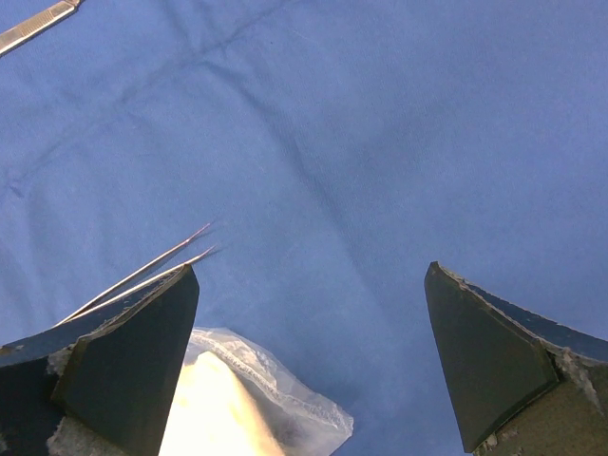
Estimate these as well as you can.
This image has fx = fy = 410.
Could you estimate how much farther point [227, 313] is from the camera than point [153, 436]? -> About 11.2 centimetres.
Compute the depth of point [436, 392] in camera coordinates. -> Maybe 21.7 centimetres.
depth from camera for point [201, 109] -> 23.1 centimetres or so.
